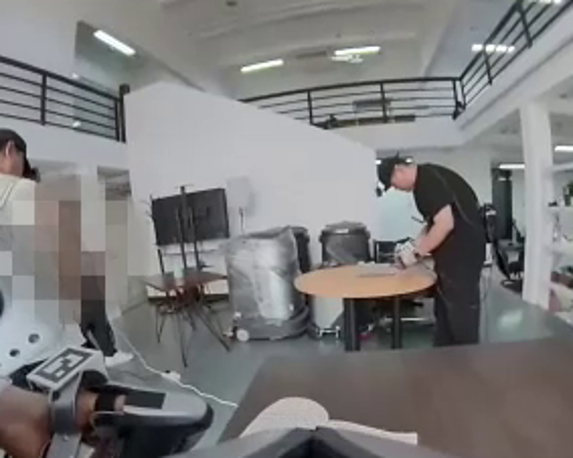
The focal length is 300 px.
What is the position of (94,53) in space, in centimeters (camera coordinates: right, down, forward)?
(-437.4, -411.5, 613.1)

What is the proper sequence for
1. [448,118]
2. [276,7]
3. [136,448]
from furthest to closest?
[276,7]
[448,118]
[136,448]

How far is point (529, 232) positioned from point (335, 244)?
2.22 meters

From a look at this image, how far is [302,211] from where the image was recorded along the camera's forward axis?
14.175ft

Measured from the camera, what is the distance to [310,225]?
429.3cm

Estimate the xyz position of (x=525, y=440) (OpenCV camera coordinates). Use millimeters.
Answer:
(434, 369, 372)

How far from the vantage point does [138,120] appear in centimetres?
490.6

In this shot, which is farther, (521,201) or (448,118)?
(521,201)

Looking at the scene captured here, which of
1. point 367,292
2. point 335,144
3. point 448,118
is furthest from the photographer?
point 448,118

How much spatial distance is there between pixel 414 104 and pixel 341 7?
9.762 ft

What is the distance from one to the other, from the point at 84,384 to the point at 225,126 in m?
4.70

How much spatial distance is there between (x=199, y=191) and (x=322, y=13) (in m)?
5.46

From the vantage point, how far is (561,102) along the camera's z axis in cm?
287.2

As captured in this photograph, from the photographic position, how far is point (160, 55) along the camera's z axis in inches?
252.46

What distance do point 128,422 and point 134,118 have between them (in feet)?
18.64

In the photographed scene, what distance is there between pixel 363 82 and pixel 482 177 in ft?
10.44

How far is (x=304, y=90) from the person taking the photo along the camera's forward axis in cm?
581.1

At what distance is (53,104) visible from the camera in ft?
12.79

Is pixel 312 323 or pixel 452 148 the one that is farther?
pixel 452 148

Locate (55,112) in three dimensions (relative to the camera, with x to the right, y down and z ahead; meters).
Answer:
(-3.334, -1.788, 3.876)

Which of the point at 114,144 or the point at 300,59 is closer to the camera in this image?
the point at 114,144

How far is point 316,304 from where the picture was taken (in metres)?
2.79

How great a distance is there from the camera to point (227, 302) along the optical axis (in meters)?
4.47
